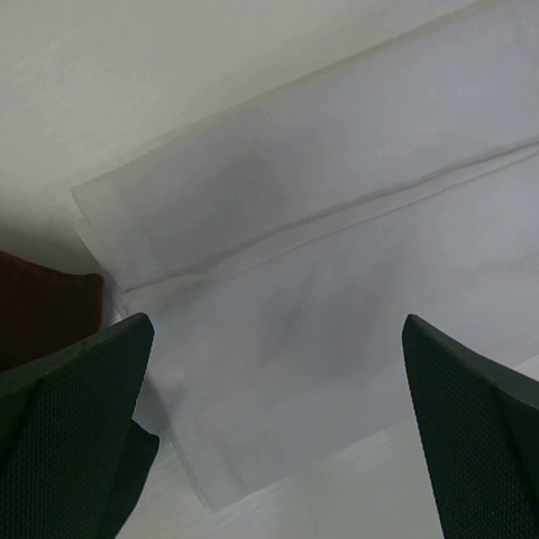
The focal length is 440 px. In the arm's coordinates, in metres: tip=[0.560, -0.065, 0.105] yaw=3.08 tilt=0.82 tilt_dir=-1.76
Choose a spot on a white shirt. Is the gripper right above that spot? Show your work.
White shirt: at (382, 191)
Going straight down, the gripper lands at: (260, 294)
Gap right in the image ≈ 0.066 m
Gap up in the image ≈ 0.055 m
Image right, in the arm's axes = (cos(yaw), sin(yaw)) = (cos(3.08), sin(3.08)) = (-0.998, 0.062)
Image up, in the arm's axes = (-sin(yaw), cos(yaw)) = (-0.062, -0.998)
Move = gap right × image right + gap up × image up = 0.066 × (-0.998, 0.062) + 0.055 × (-0.062, -0.998) = (-0.069, -0.051) m
New position = tip + move = (0.560, -0.065) + (-0.069, -0.051) = (0.491, -0.116) m
Distance to move = √((-0.069)² + (-0.051)²) = 0.086 m
Lined up (within 0.02 m)? 0.086 ≥ 0.02, so no
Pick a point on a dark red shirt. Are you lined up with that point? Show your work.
Dark red shirt: at (0, 309)
Going straight down, the gripper lands at: (260, 294)
Gap right in the image ≈ -0.104 m
Gap up in the image ≈ 0.002 m
Image right, in the arm's axes = (cos(yaw), sin(yaw)) = (cos(3.08), sin(3.08)) = (-0.998, 0.062)
Image up, in the arm's axes = (-sin(yaw), cos(yaw)) = (-0.062, -0.998)
Move = gap right × image right + gap up × image up = -0.104 × (-0.998, 0.062) + 0.002 × (-0.062, -0.998) = (0.104, -0.008) m
New position = tip + move = (0.560, -0.065) + (0.104, -0.008) = (0.664, -0.073) m
Distance to move = √(0.104² + (-0.008)²) = 0.104 m
Lined up (within 0.02 m)? 0.104 ≥ 0.02, so no
